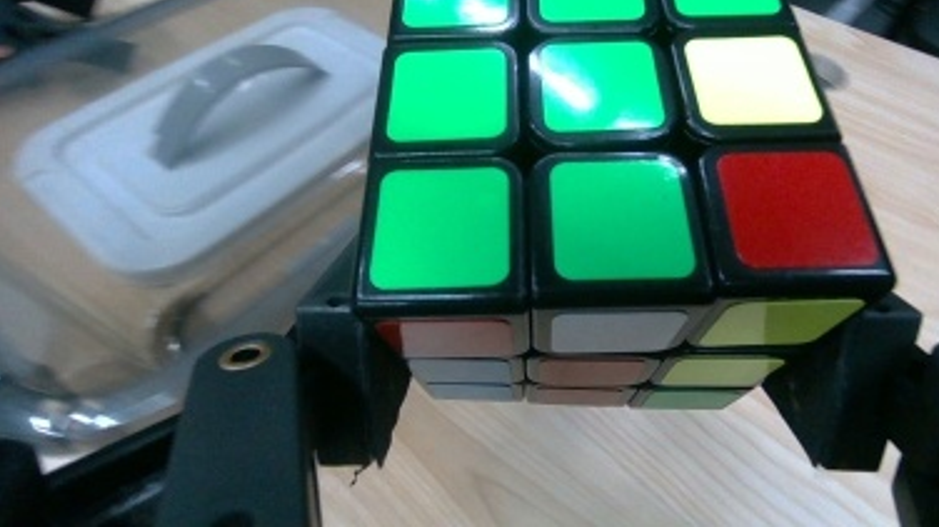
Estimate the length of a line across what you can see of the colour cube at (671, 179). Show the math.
Physical size: about 5.1 cm
Endpoints: (368, 179), (855, 179)
Size in pixels = 855 - 368 = 487 px
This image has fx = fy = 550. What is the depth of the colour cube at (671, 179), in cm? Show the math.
Depth = focal length * physical size / size in pixels = 550 * 5.1 / 487 = 5.8 cm
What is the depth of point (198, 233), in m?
0.307
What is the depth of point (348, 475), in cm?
22.9
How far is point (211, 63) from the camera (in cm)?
39.7
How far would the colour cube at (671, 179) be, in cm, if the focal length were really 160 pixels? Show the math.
Depth = focal length * physical size / size in pixels = 160 * 5.1 / 487 = 1.7 cm
